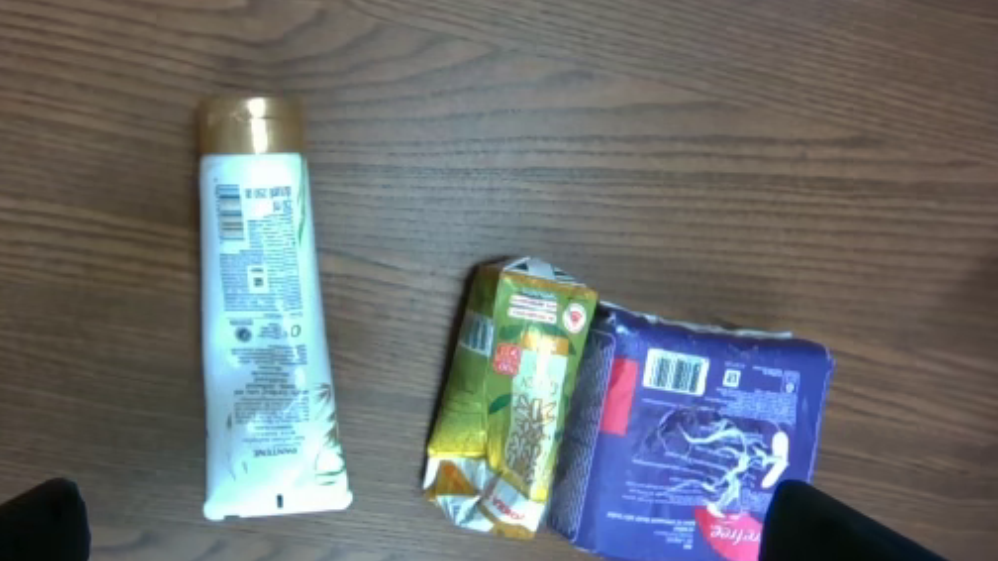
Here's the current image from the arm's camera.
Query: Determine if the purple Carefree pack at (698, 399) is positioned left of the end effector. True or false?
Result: false
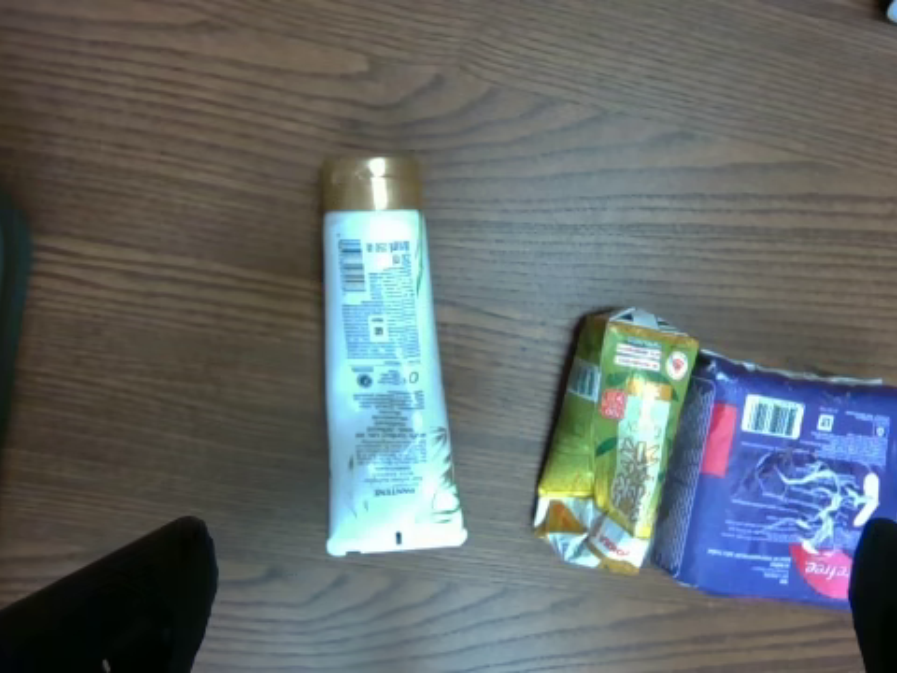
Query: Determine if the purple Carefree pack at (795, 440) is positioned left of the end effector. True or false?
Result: false
